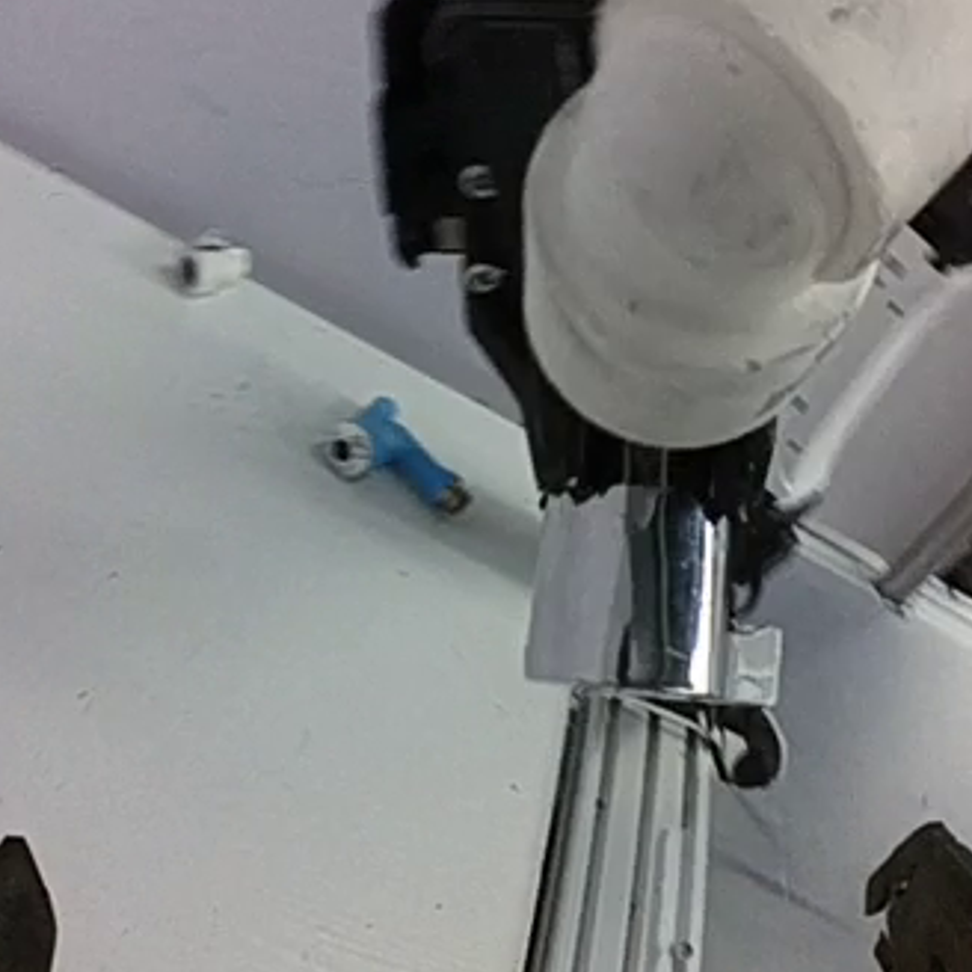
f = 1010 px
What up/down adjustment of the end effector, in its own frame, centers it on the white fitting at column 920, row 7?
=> up 8.4 centimeters
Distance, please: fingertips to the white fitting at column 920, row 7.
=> 9.7 centimeters
